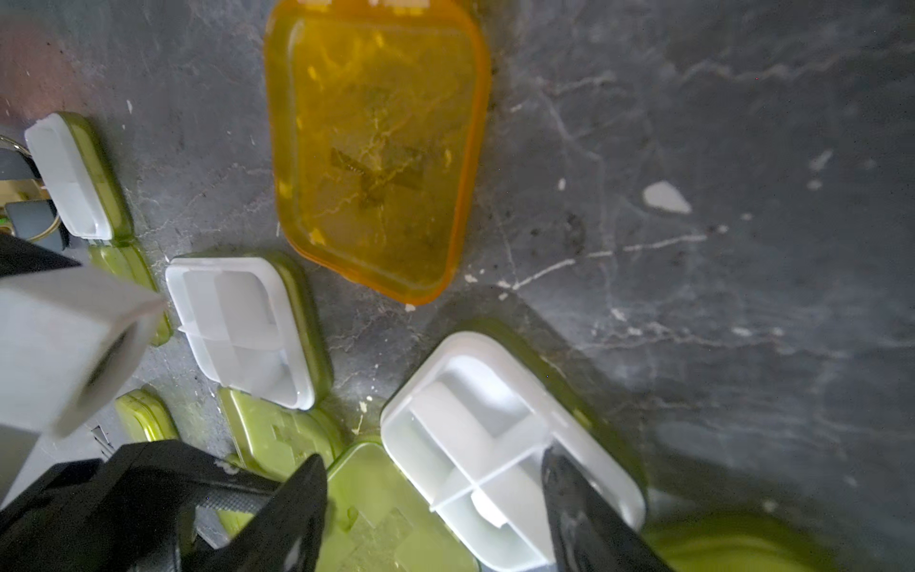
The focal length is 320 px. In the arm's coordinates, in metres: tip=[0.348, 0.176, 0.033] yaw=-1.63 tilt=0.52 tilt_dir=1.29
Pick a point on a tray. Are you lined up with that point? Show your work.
Tray: pixel (486, 436)
Spot straight below the gripper: (456, 448)
Offset right in the image ≈ 0.007 m
Offset up in the image ≈ 0.002 m
Image right, in the arm's axes = (cos(yaw), sin(yaw)) = (cos(-1.63), sin(-1.63)) = (-0.059, -0.998)
Image up, in the arm's axes = (-sin(yaw), cos(yaw)) = (0.998, -0.059)
Move = offset right · image right + offset up · image up = 0.007 · (-0.059, -0.998) + 0.002 · (0.998, -0.059) = (0.002, -0.007) m
Goal = tip + move = (0.348, 0.176) + (0.002, -0.007) = (0.350, 0.169) m
Length of the move = √(0.002² + (-0.007)²) = 0.007 m
Lined up (within 0.02 m)? 0.007 < 0.02, so yes
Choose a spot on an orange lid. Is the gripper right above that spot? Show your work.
Orange lid: pixel (376, 163)
Spot straight below the gripper: (456, 448)
Offset right in the image ≈ -0.036 m
Offset up in the image ≈ 0.080 m
Image right, in the arm's axes = (cos(yaw), sin(yaw)) = (cos(-1.63), sin(-1.63)) = (-0.059, -0.998)
Image up, in the arm's axes = (-sin(yaw), cos(yaw)) = (0.998, -0.059)
Move = offset right · image right + offset up · image up = -0.036 · (-0.059, -0.998) + 0.080 · (0.998, -0.059) = (0.082, 0.031) m
Goal = tip + move = (0.348, 0.176) + (0.082, 0.031) = (0.430, 0.207) m
Length of the move = √(0.082² + 0.031²) = 0.088 m
Lined up (within 0.02 m)? 0.088 ≥ 0.02, so no
